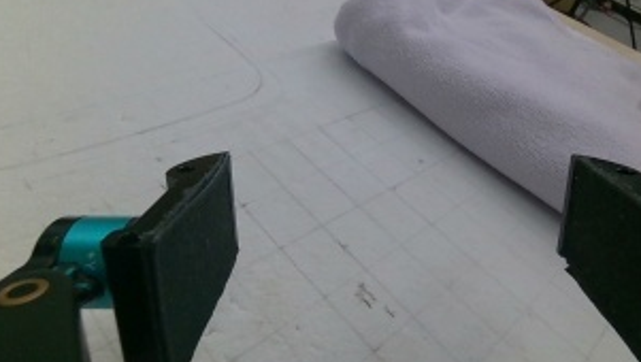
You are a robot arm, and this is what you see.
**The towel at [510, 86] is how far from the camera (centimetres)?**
About 21.3 cm from the camera.

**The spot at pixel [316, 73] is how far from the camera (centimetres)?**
About 26.1 cm from the camera.

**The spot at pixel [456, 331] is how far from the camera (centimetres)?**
About 15.5 cm from the camera.

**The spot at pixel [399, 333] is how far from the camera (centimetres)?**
About 15.0 cm from the camera.

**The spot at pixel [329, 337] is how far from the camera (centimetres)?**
About 14.5 cm from the camera.

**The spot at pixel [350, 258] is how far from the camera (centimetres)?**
About 16.9 cm from the camera.

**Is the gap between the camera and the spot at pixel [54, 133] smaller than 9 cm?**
no

